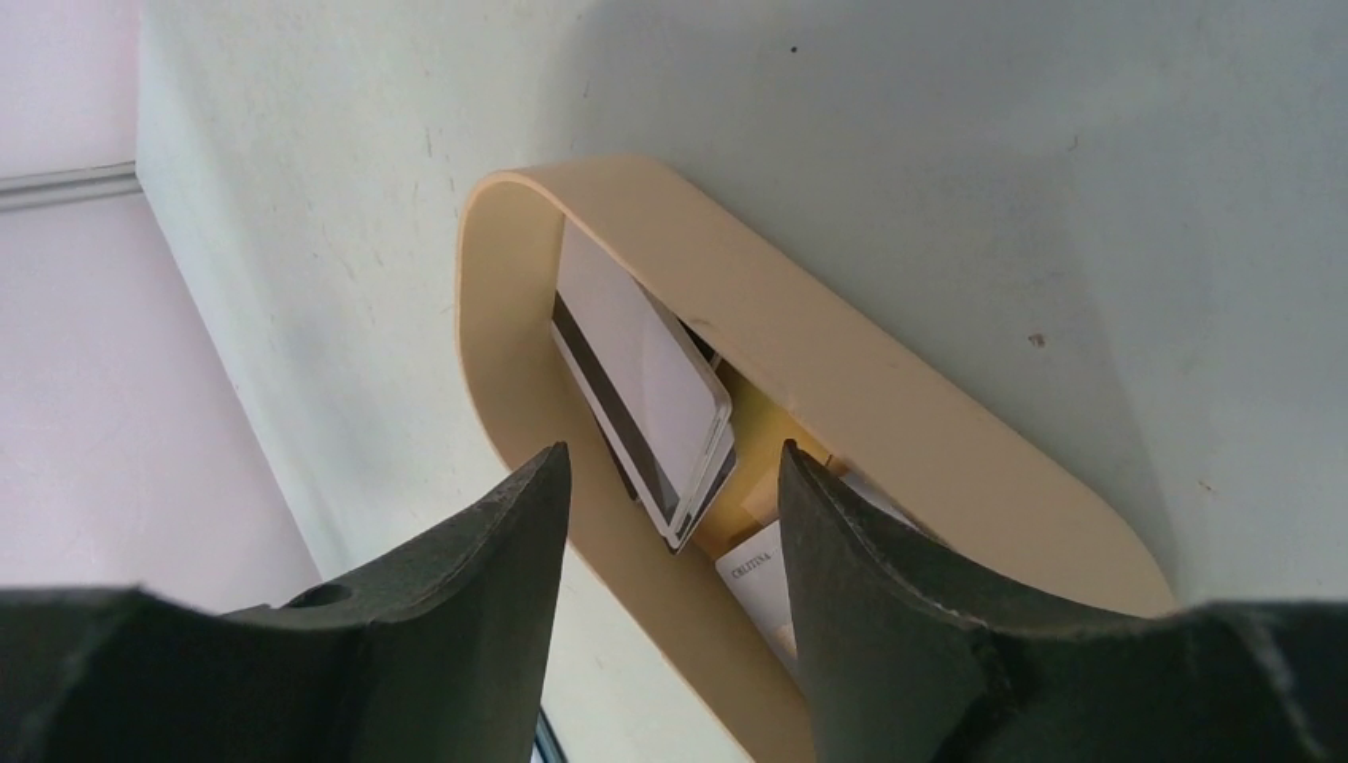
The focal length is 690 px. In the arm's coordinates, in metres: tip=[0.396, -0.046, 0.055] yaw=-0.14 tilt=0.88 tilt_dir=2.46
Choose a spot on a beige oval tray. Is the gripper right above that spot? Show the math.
Beige oval tray: at (999, 501)
Going straight down, the gripper lands at: (715, 436)
Error right in the image: about 0.062 m
Error up in the image: about 0.012 m (measured parallel to the ground, though from here the point appears below the landing spot)
Image right, in the arm's axes = (cos(yaw), sin(yaw)) = (cos(-0.14), sin(-0.14)) = (0.990, -0.140)
Image up, in the arm's axes = (-sin(yaw), cos(yaw)) = (0.140, 0.990)
Move = error right * image right + error up * image up = 0.062 * (0.990, -0.140) + 0.012 * (0.140, 0.990) = (0.063, 0.003) m
New position = tip + move = (0.396, -0.046) + (0.063, 0.003) = (0.459, -0.043) m
Length of the move = sqrt(0.063^2 + 0.003^2) = 0.063 m
Lined up (within 0.02 m)? 0.063 >= 0.02, so no
